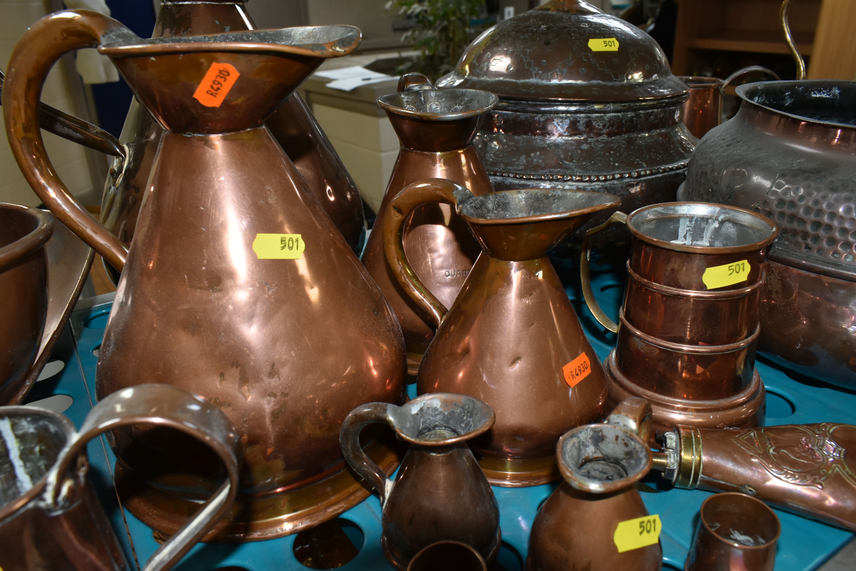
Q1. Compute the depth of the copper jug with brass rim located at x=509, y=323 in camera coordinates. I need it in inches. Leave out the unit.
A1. 17.4

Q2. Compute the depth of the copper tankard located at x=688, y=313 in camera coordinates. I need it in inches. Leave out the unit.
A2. 18.9

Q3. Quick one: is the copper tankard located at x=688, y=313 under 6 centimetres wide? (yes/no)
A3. No.

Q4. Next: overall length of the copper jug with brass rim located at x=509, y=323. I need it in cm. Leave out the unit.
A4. 16.0

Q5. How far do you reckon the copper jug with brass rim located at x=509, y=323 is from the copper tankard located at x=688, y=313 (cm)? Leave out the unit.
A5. 11.4

